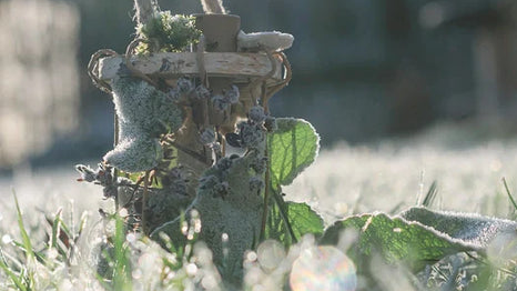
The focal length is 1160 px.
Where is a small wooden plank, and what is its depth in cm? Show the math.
Pixel: (191, 66)
Endpoints: (98, 66), (282, 66)
Size in pixels = 282 - 98 = 184 px
True size ≈ 10.9 cm
Depth = focal length · true size / size in pixels = 1160 · 10.9 / 184 = 68.7 cm
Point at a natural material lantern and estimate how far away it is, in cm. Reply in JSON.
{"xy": [180, 83], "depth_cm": 67.5}
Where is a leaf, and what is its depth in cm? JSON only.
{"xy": [434, 236], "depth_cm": 63.7}
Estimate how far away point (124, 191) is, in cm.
71.3
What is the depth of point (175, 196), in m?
0.702
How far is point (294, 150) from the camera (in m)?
0.724
